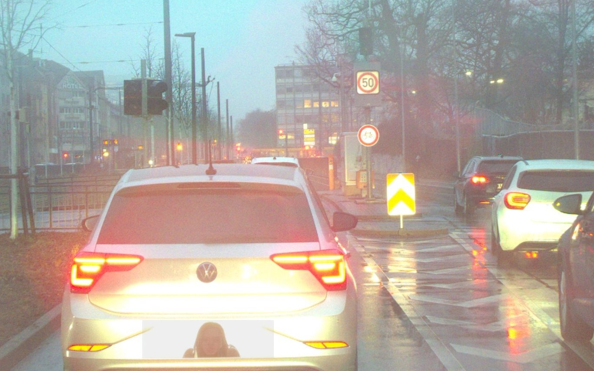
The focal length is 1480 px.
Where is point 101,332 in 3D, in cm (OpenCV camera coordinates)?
(-104, 77, 784)

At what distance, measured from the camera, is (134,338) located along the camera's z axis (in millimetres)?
7801

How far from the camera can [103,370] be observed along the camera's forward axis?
7808 millimetres

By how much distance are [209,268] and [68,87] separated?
4.00 ft

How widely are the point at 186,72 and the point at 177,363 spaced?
1.53 metres

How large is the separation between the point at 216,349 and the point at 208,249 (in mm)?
527

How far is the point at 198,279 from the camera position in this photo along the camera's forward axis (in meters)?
7.86

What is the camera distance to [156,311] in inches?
309

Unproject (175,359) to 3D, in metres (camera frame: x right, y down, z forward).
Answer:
(-0.64, 0.92, 7.83)

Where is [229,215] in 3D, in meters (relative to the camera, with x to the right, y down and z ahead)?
(-0.36, 0.16, 7.93)

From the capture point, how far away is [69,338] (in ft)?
25.6

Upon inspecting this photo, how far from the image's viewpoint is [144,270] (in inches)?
310

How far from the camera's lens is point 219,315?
7858mm

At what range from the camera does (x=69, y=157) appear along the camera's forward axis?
7.74 m

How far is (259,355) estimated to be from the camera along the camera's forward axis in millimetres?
7861

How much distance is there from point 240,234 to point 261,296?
1.16 ft

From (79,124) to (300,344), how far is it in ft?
5.39

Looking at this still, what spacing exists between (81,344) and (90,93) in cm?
133
